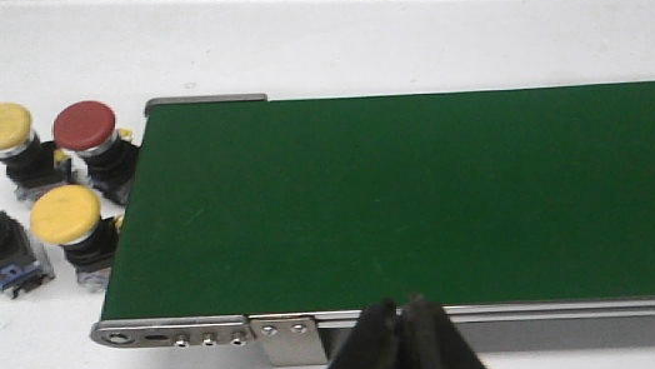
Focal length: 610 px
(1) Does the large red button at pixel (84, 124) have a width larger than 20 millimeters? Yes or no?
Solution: Yes.
